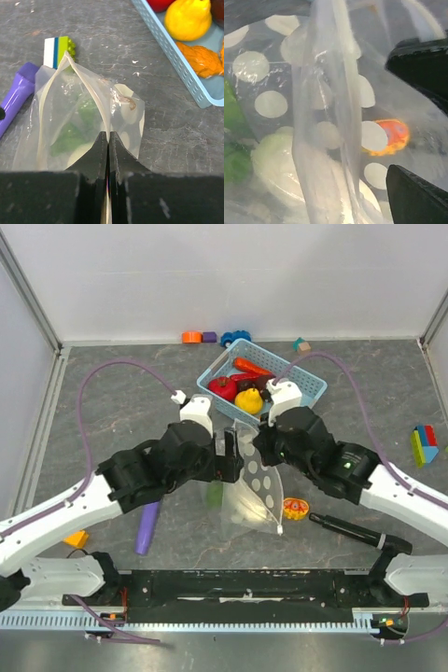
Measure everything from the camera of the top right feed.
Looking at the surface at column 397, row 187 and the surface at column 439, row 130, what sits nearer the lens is the surface at column 397, row 187.
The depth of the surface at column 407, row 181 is 12.7 cm.
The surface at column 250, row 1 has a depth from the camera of 35.7 cm.
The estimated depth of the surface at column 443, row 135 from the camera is 45.0 cm.
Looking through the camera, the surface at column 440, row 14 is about 47.1 cm away.
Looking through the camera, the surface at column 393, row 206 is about 14.2 cm away.
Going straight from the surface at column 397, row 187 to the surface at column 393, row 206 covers 1.0 cm.
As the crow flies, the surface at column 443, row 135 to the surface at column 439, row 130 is 1.0 cm.
